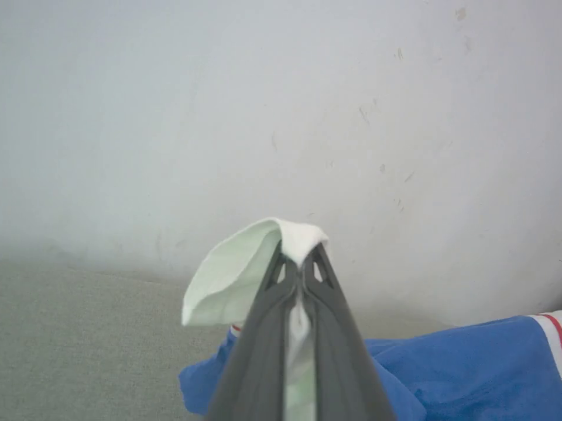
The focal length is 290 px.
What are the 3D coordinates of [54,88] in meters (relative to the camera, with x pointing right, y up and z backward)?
(-0.287, 0.155, -0.381)

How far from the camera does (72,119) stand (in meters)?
0.40

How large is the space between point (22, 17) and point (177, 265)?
0.41 metres

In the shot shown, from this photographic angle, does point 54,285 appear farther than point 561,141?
No

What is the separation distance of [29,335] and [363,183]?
47.3cm

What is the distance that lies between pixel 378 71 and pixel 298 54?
120mm

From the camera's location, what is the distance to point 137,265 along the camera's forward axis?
1.817ft

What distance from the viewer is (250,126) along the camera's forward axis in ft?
1.41

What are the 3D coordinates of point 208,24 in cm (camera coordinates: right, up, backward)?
(-8.9, 22.9, -35.6)

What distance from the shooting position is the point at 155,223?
0.51 m

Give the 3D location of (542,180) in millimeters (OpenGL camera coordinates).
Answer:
(543, 62, -539)

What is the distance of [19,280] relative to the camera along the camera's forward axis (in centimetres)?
34.8

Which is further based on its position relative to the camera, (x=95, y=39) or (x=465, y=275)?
(x=465, y=275)

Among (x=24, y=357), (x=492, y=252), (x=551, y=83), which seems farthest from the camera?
(x=492, y=252)

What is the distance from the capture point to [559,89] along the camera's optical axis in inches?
17.52

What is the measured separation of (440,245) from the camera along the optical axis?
0.61 meters

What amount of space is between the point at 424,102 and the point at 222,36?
0.31 metres

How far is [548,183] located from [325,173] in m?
0.49

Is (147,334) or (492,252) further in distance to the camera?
(492,252)

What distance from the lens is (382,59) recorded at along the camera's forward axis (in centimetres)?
39.6

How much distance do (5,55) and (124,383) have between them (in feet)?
1.32

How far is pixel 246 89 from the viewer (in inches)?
15.80

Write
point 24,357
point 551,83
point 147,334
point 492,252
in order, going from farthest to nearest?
point 492,252, point 551,83, point 147,334, point 24,357
